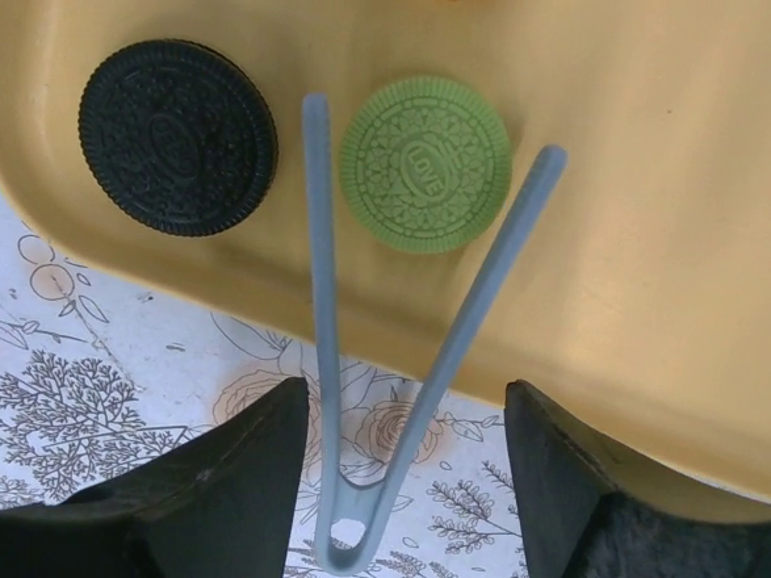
[request] In a copy of this image mirrored top-to-bottom, is the round black biscuit located at column 176, row 125 to the right or left of the round green biscuit located at column 424, row 174?
[reply] left
[request] Seen from the camera, would moving rightward make the gripper's sideways miss of the round black biscuit located at column 176, row 125 worse?
[reply] yes
